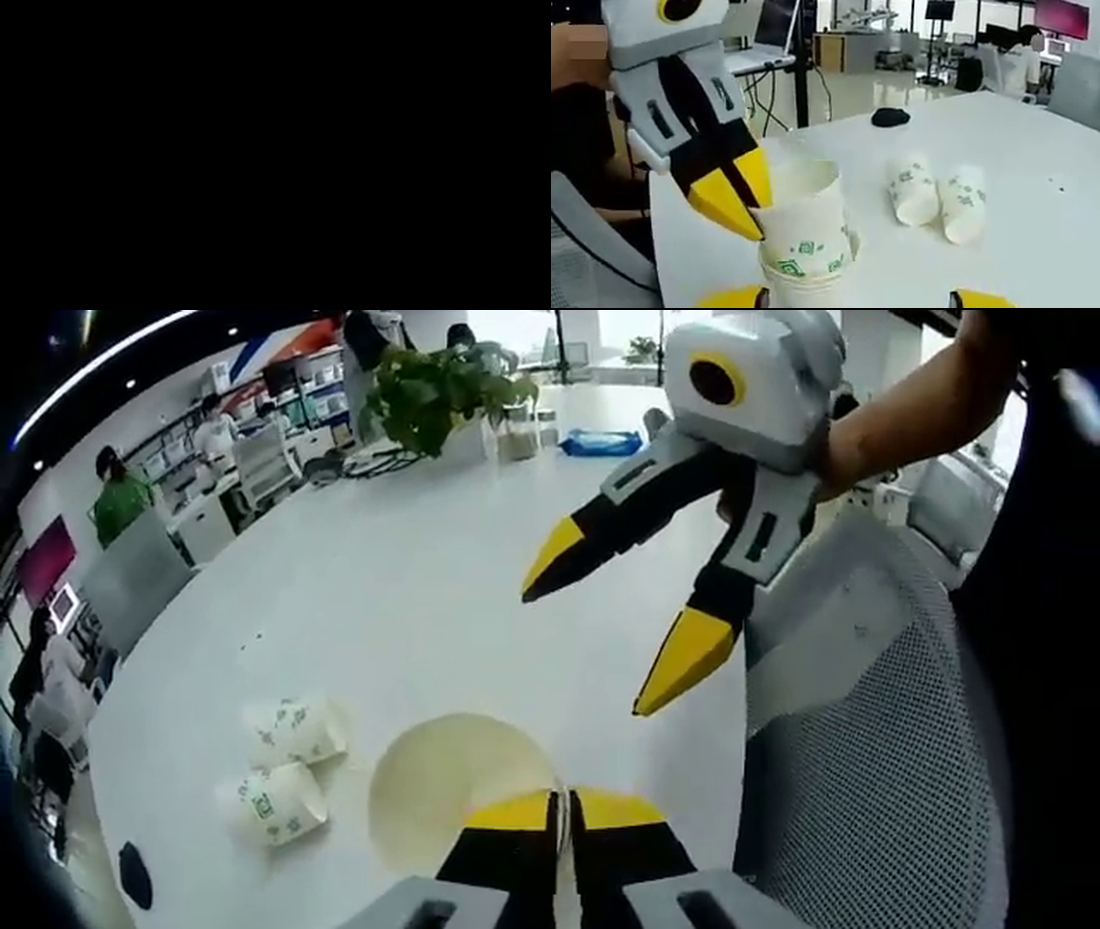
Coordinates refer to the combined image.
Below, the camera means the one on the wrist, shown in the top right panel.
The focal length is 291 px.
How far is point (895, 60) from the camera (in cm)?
509.7
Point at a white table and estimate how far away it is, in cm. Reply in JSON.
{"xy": [1075, 267], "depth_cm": 27.1}
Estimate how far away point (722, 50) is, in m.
0.17
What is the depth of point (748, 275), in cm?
27.5
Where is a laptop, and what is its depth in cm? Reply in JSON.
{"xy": [774, 8], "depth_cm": 70.5}
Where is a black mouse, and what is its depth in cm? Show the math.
Pixel: (888, 118)
Edges: (872, 116), (909, 116)
Apparent size = 909 − 872 = 37 px
Physical size ≈ 9.2 cm
Distance from the camera = focal length × physical size / apparent size = 291 × 9.2 / 37 = 72.4 cm
